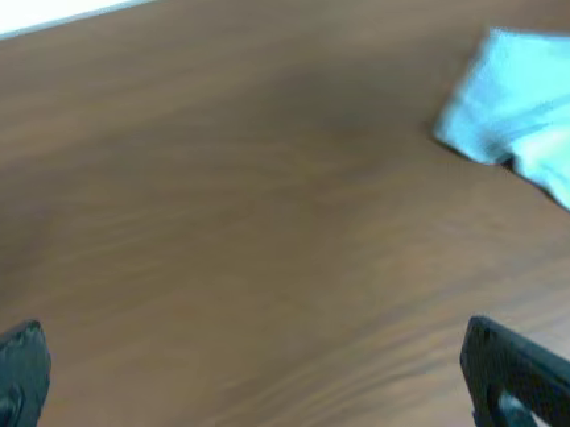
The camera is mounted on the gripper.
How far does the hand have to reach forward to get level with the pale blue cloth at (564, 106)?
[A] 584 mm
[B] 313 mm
B
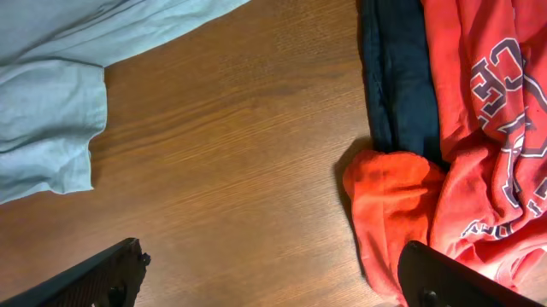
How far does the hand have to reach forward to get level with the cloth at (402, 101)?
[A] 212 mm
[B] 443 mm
A
